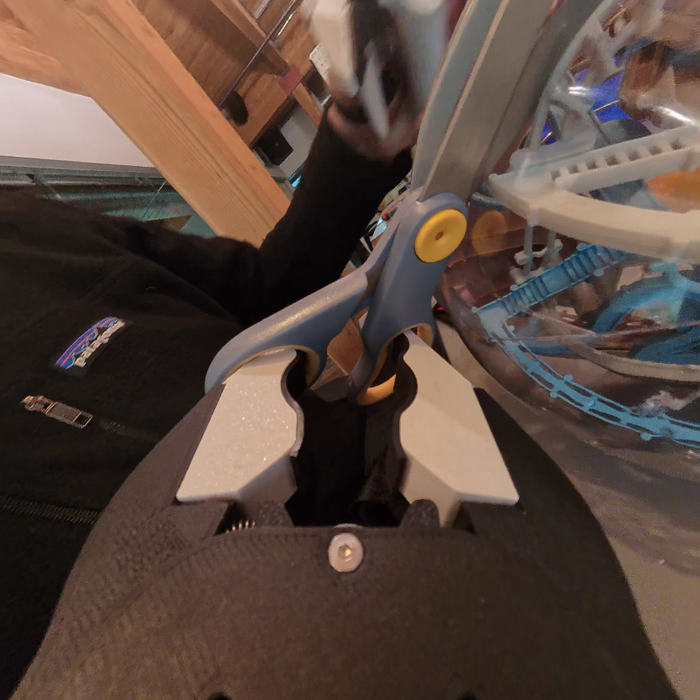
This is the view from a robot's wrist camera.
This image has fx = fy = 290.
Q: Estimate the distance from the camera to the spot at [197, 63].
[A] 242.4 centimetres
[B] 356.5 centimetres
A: B
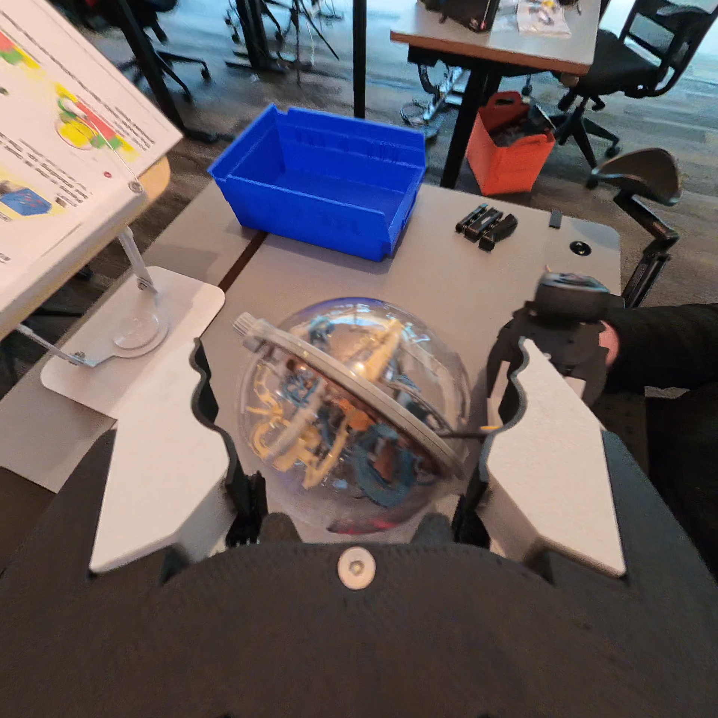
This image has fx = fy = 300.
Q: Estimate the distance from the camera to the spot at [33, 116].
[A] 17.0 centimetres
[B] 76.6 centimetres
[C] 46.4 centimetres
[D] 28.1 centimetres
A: D
